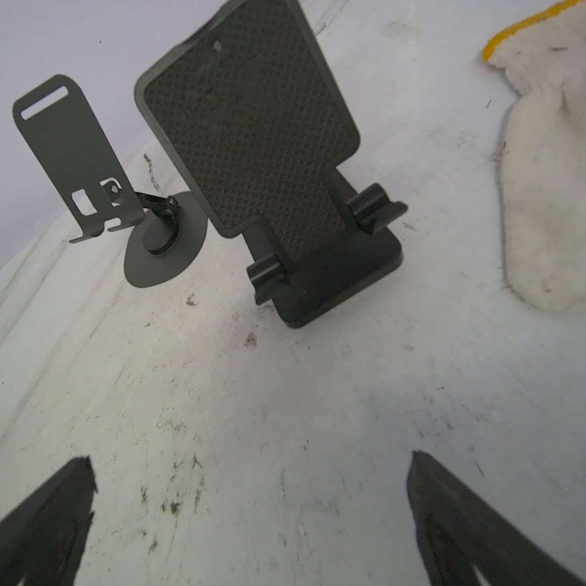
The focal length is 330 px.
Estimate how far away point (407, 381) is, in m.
0.142
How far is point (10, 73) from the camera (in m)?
0.309
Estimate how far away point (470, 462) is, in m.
0.121
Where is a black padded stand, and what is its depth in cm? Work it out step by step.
Position in the image: (239, 98)
Endpoints: (202, 28), (359, 289)
Span in pixels = √((359 - 202)² + (289 - 28)²) = 305 px
Real span ≈ 12.5 cm
Depth = focal length · real span / span in pixels = 330 · 12.5 / 305 = 13.5 cm
